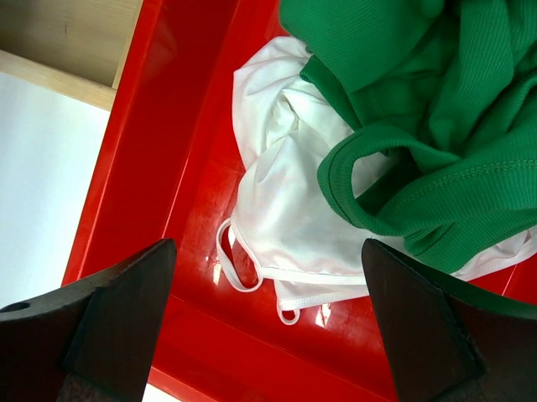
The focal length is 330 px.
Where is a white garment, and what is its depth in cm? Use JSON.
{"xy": [299, 244], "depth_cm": 21.7}
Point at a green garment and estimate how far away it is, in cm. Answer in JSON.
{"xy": [431, 79], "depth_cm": 19.2}
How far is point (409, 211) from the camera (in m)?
0.161
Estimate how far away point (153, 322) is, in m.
0.123
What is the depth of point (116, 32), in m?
0.278
